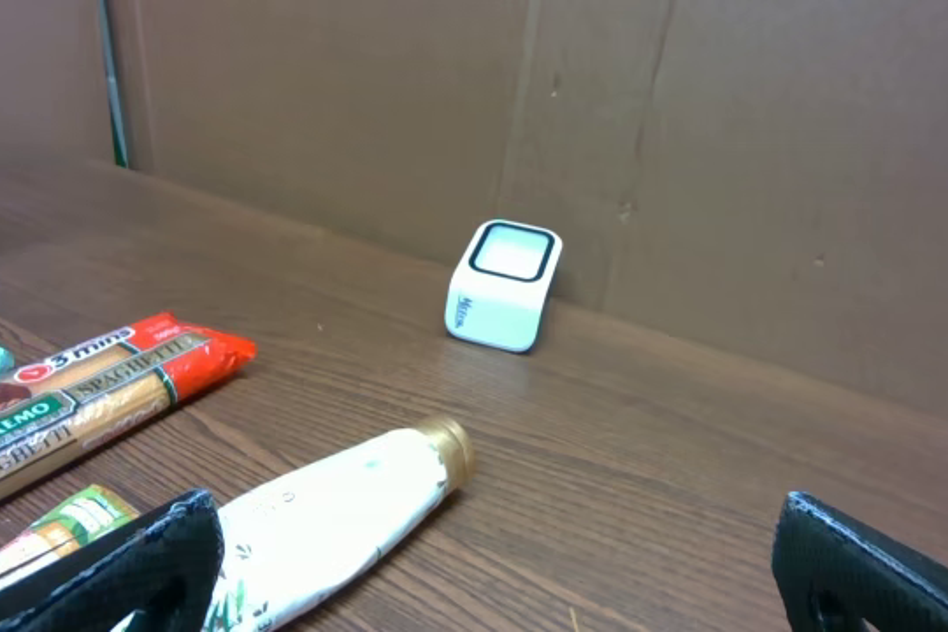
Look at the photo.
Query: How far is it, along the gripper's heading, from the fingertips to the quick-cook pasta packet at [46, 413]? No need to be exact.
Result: Looks like 20 centimeters.
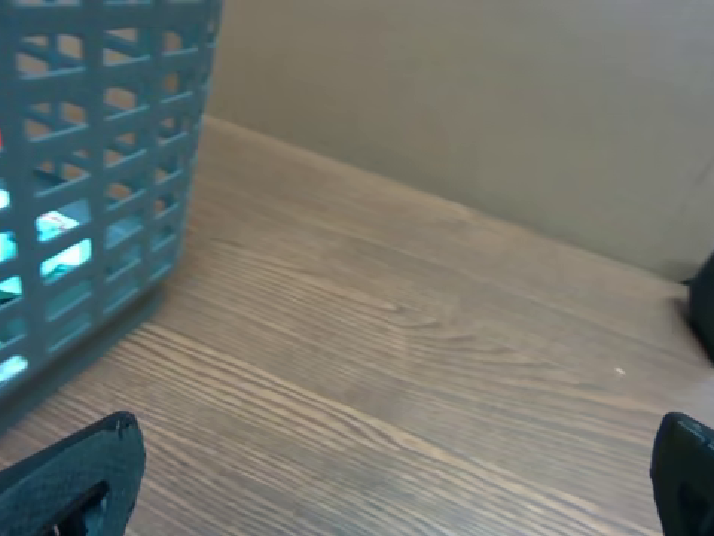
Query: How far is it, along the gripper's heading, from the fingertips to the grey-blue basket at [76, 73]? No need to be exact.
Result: Looks like 11 centimeters.
